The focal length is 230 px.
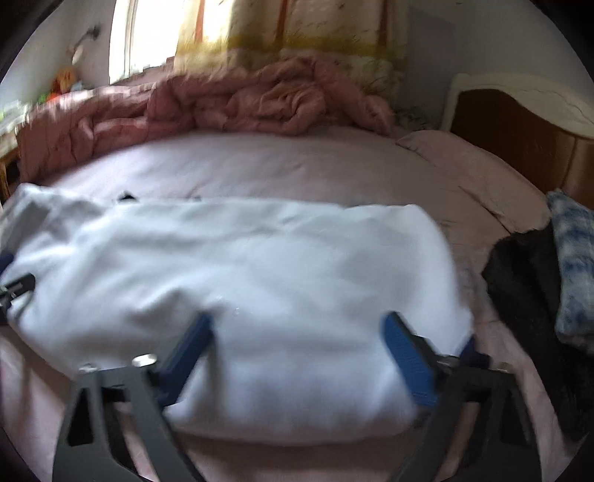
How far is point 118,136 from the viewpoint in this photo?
1.640ft

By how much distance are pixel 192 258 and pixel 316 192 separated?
0.721 ft

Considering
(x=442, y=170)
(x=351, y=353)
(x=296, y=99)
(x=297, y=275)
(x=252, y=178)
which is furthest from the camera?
(x=296, y=99)

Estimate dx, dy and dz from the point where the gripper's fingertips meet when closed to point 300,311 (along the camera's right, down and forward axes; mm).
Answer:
(1, 1, 7)

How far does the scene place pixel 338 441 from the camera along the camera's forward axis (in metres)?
0.094

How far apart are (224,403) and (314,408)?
0.157 ft

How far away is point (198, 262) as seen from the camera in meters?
0.164

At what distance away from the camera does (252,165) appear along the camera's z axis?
40.3cm

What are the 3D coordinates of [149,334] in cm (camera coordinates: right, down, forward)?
(-9.6, 5.5, 11.9)

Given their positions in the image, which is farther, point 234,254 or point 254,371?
point 234,254

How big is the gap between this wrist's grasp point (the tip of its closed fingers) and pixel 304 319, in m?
0.007

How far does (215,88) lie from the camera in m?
0.565

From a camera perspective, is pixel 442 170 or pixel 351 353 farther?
pixel 442 170

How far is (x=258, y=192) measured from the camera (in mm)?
321

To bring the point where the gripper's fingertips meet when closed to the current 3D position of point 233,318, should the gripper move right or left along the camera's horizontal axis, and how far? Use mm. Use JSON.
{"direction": "left", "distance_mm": 39}

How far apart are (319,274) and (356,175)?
0.983ft

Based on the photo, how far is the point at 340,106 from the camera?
721 mm

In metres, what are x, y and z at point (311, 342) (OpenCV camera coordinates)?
(0.008, 0.052, 0.123)

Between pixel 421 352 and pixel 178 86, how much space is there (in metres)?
0.851

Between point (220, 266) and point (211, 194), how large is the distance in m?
0.195

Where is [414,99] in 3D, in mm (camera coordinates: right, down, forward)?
(664, -856, 958)

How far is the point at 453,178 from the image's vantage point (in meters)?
0.455

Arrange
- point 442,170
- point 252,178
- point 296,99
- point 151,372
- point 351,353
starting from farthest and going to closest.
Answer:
point 296,99
point 442,170
point 252,178
point 351,353
point 151,372

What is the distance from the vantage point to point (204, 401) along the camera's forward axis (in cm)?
9.5

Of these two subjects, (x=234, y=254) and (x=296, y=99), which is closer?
(x=234, y=254)

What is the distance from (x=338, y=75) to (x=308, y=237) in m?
0.852

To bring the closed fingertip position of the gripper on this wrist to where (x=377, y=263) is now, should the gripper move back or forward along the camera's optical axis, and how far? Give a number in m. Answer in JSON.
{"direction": "forward", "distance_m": 0.035}
